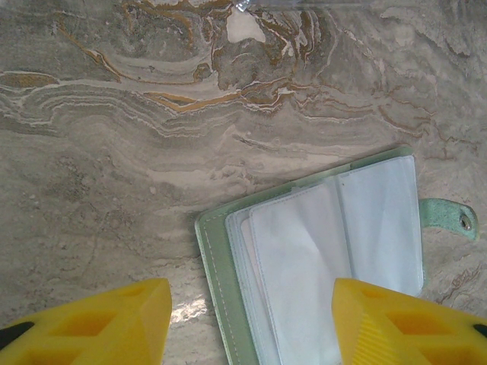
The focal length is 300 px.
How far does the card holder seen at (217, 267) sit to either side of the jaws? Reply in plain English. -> Seen from the wrist camera, the card holder seen at (217, 267) is offset from the fingertips by 1.5 centimeters to the left.
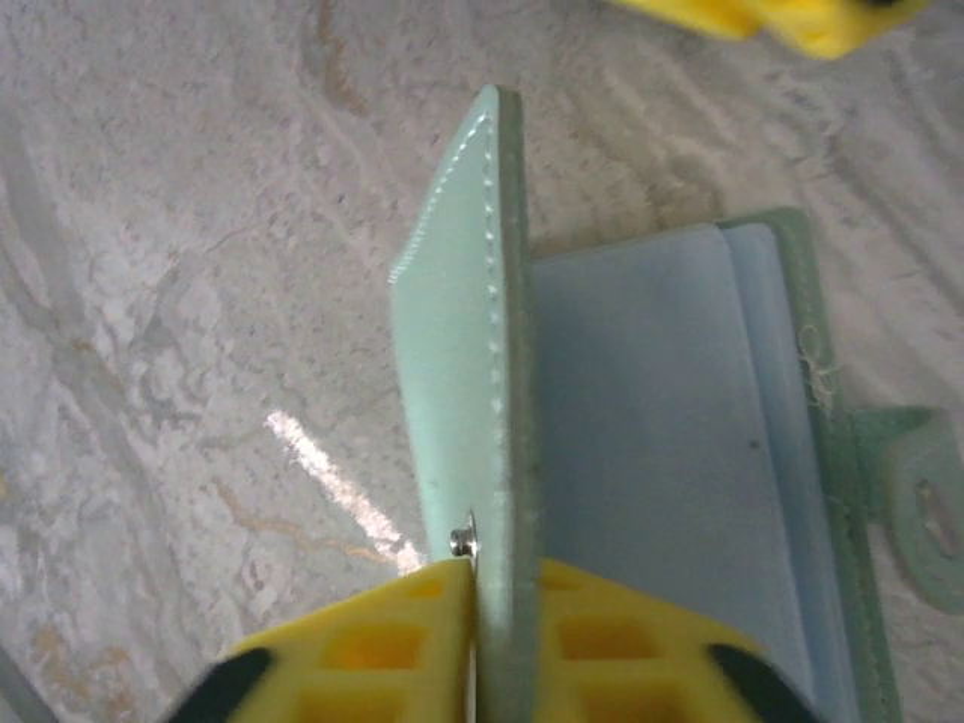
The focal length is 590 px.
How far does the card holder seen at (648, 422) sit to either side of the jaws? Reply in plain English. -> Seen from the wrist camera, the card holder seen at (648, 422) is offset from the fingertips by 3.3 centimeters to the right.
